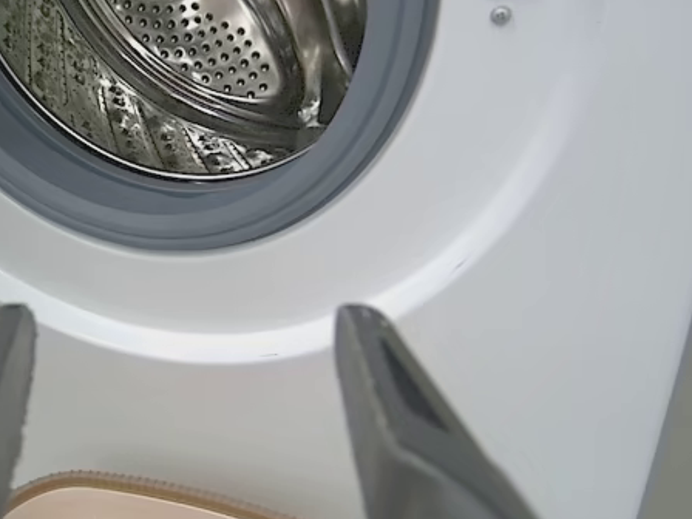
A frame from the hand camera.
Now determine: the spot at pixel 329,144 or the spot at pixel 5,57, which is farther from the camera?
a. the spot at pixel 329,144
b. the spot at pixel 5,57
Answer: b
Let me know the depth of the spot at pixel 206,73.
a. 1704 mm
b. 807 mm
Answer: b
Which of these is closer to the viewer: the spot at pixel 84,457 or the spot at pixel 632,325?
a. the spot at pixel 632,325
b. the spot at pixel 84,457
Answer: a
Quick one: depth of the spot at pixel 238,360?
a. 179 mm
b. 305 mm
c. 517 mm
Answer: c
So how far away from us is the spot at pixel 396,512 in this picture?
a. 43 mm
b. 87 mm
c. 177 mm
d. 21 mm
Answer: b
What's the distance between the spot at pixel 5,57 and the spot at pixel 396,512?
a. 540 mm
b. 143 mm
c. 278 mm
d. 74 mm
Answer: a
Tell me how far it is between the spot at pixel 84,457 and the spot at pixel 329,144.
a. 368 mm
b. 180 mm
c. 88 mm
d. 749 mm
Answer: a
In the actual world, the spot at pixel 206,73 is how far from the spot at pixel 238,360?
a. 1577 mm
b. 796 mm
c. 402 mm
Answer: c
